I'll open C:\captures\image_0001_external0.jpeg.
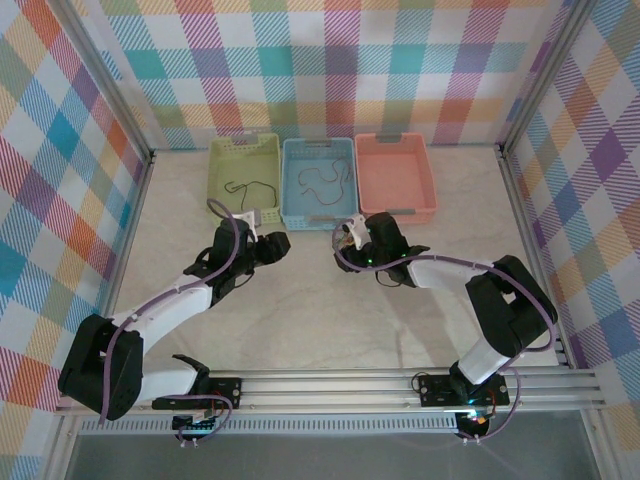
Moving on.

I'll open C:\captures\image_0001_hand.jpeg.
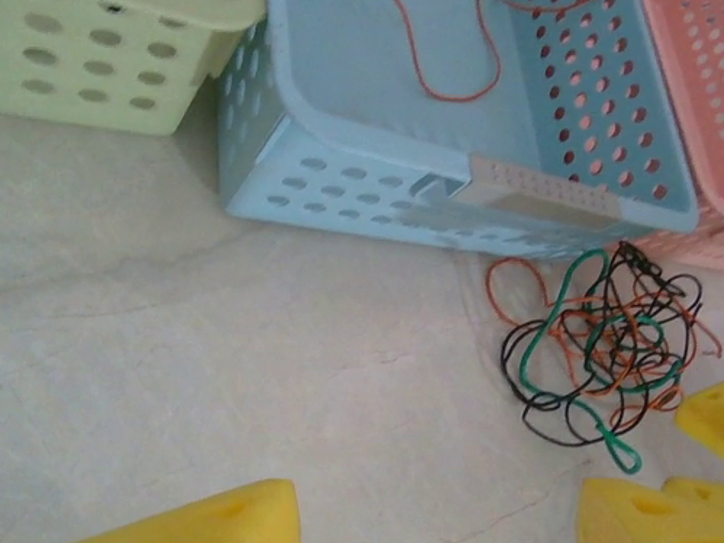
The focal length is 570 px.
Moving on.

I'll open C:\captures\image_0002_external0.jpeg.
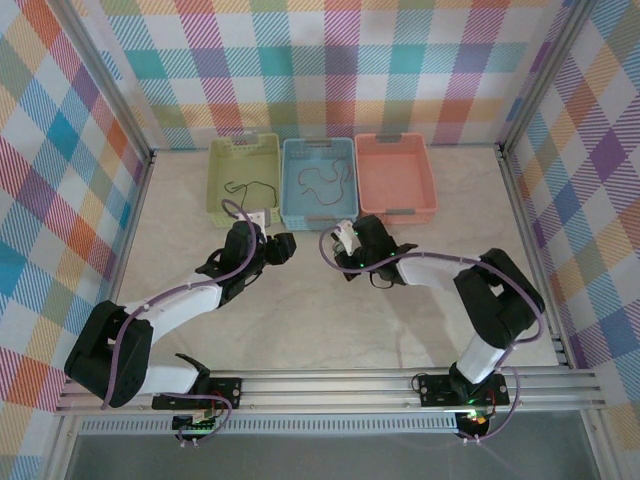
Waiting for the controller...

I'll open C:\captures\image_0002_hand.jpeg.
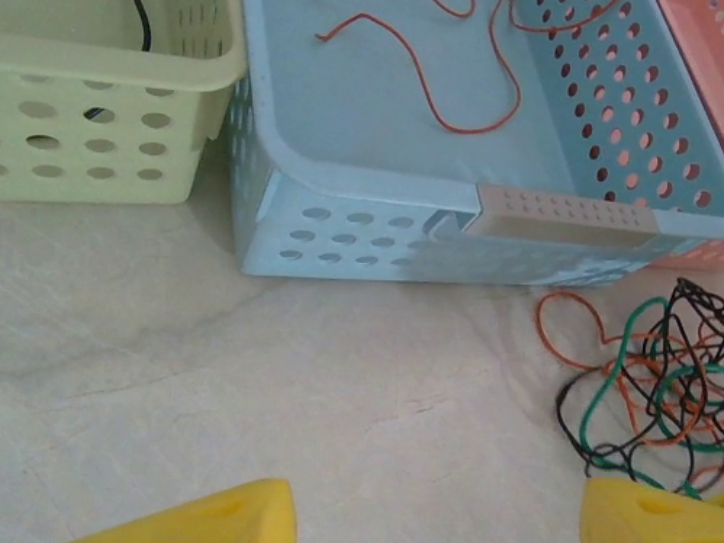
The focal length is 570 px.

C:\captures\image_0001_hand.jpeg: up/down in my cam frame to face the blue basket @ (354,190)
up
